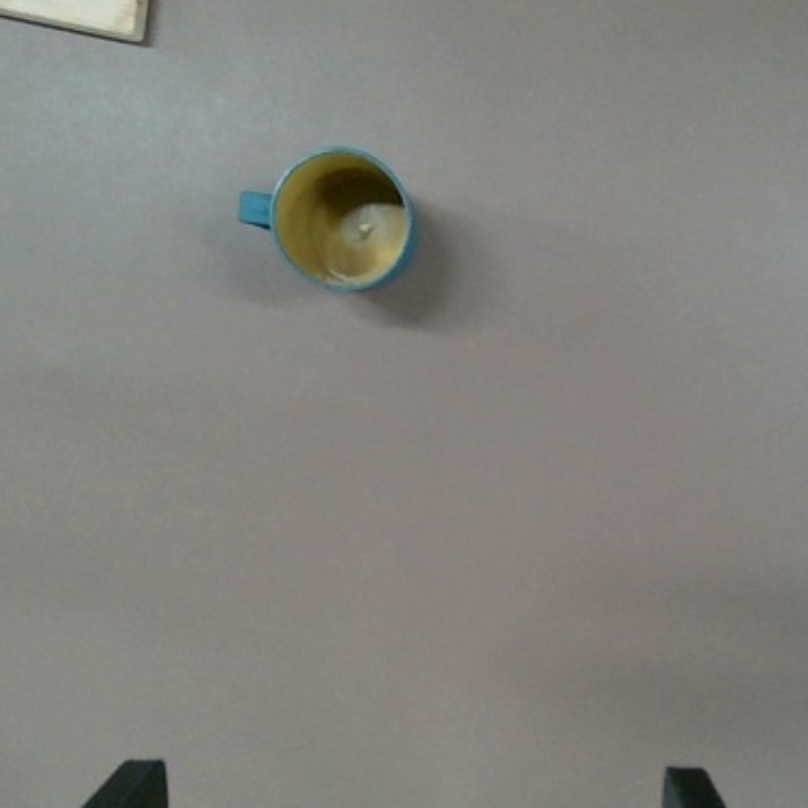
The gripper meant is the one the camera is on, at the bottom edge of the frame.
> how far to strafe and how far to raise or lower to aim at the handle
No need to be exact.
Shift it 118 mm left and 184 mm up.
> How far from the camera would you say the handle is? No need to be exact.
Roughly 506 mm.
